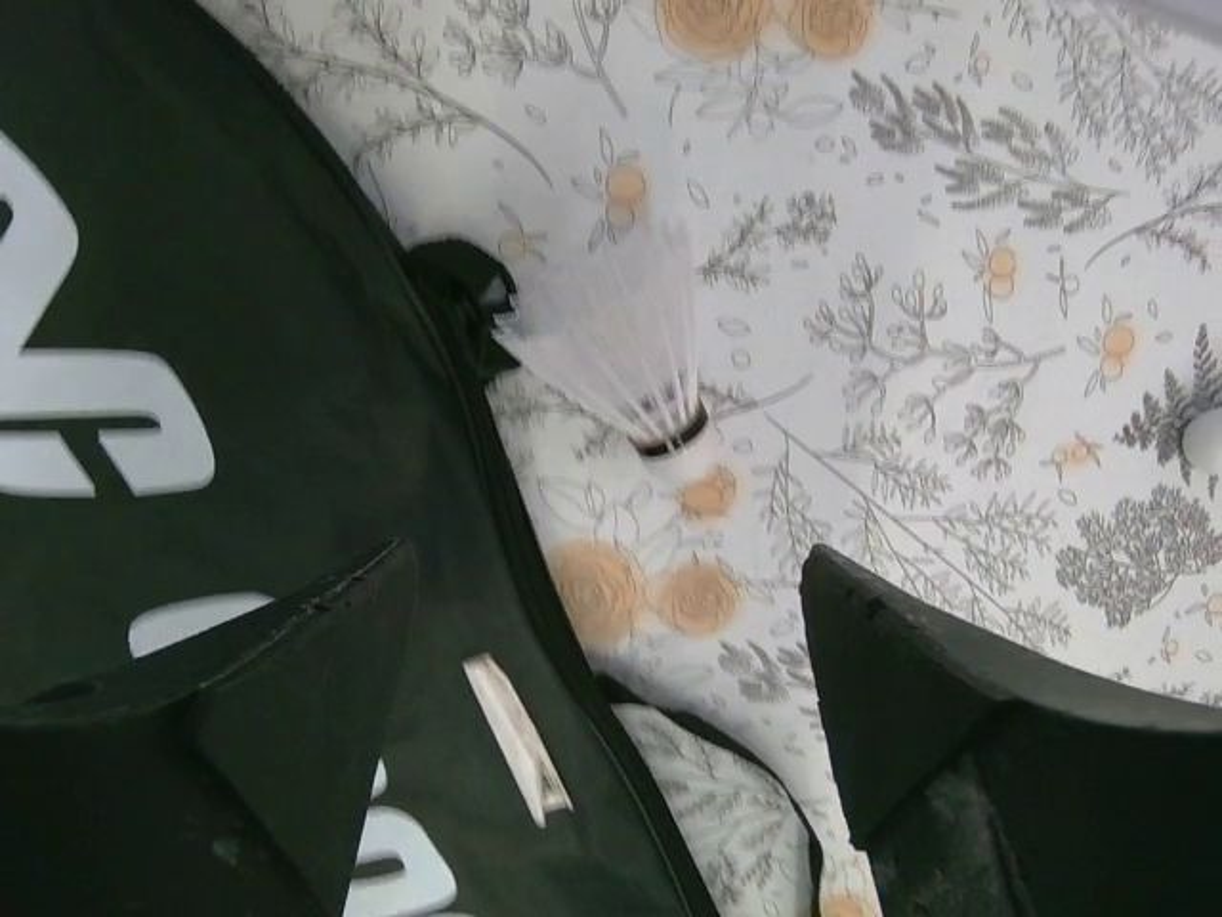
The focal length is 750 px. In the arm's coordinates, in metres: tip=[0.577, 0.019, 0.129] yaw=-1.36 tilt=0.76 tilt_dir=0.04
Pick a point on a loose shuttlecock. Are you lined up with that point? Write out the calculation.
Loose shuttlecock: at (621, 363)
Where the gripper would land if it went straight down: (558, 483)
Gap right in the picture ≈ 0.021 m
Gap up in the picture ≈ 0.041 m
Picture right, in the arm's axes = (cos(yaw), sin(yaw)) = (cos(-1.36), sin(-1.36)) = (0.209, -0.978)
Picture up, in the arm's axes = (-sin(yaw), cos(yaw)) = (0.978, 0.209)
Move = gap right × picture right + gap up × picture up = 0.021 × (0.209, -0.978) + 0.041 × (0.978, 0.209) = (0.044, -0.012) m
Goal = tip + move = (0.577, 0.019) + (0.044, -0.012) = (0.621, 0.007) m
Distance to move = √(0.044² + (-0.012)²) = 0.046 m
Lined up (within 0.02 m)? 0.046 ≥ 0.02, so no
